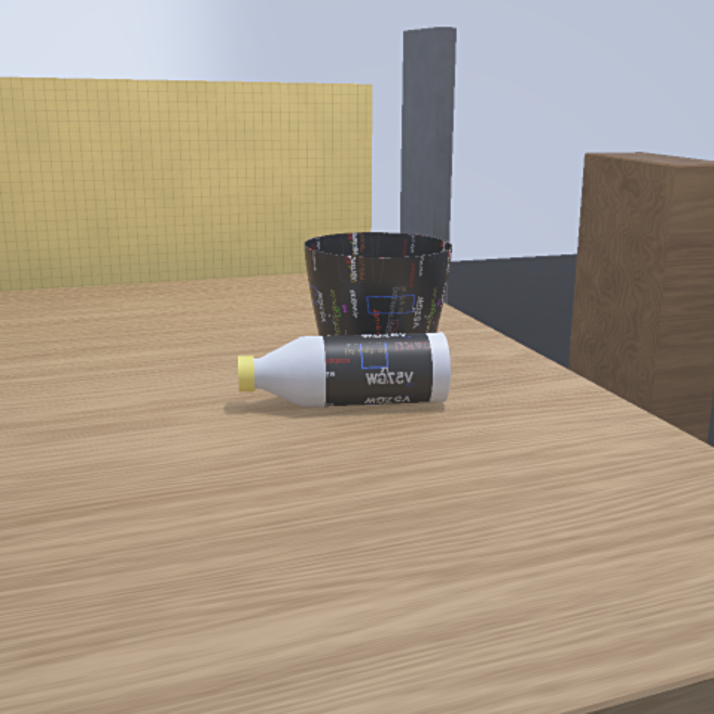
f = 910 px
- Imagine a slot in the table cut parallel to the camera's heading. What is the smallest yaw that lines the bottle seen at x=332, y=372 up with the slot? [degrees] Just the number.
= 83
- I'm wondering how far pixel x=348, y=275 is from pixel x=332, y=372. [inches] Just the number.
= 4.3
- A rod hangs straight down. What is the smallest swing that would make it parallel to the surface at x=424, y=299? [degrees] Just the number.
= 9
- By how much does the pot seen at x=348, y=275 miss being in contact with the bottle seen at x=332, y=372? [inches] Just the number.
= 1.2
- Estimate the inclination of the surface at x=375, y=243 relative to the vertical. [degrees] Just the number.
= 5
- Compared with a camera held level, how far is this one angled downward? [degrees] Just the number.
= 17
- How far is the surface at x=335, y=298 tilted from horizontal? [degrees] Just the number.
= 81
